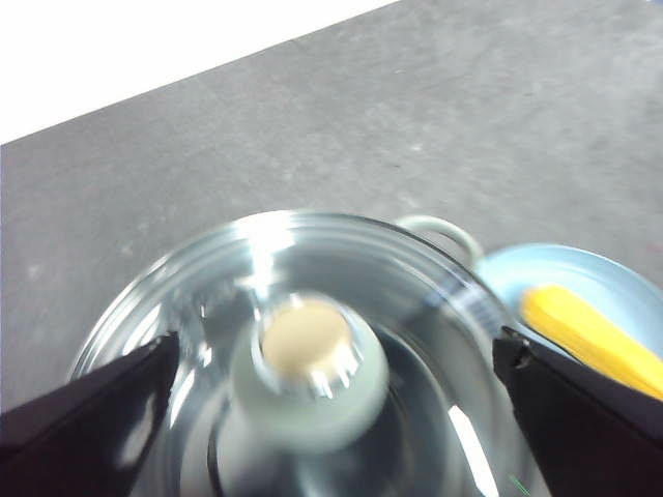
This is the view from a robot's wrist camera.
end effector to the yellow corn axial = 23 cm
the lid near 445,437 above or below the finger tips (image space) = below
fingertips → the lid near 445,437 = 21 cm
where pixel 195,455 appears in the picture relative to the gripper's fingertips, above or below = below
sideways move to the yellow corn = right by 18 cm
